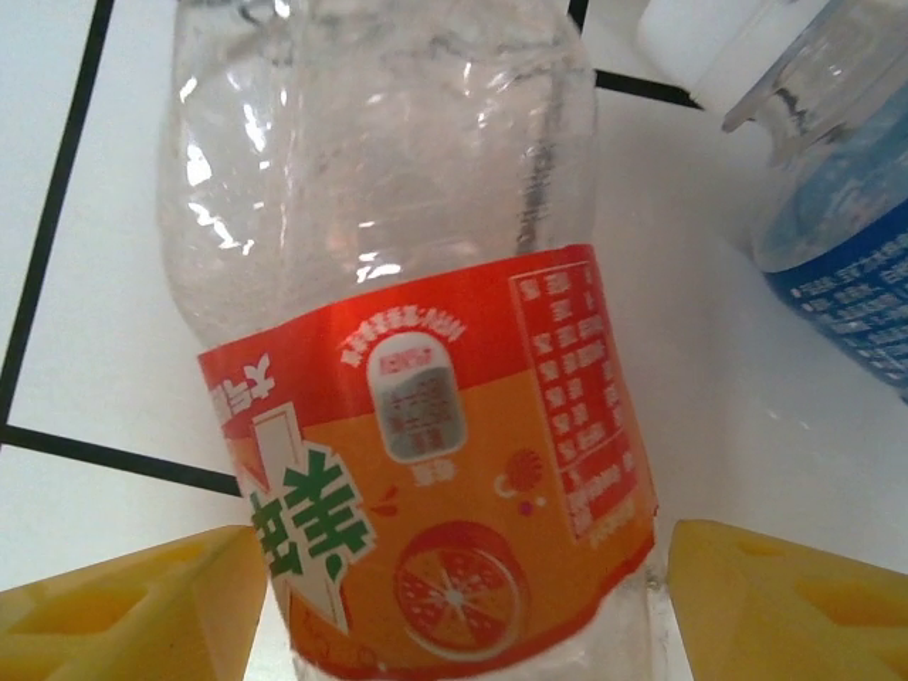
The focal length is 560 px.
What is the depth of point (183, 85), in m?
0.118
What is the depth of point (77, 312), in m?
0.116
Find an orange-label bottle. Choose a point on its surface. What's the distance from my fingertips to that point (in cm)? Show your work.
Where the fingertips would meet: at (466, 553), depth ≈ 9.3 cm
Orange-label bottle: at (433, 439), depth ≈ 5.8 cm
Ahead = object depth - fingertip depth = 5.8 - 9.3 = -3.5 cm
Right of the fingertips ≈ -0.4 cm
Down from the fingertips ≈ -2.5 cm
Total distance = √(ahead² + right² + down²) = √((-3.5)² + (-0.4)² + (-2.5)²) = 4.3 cm
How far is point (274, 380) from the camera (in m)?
0.064
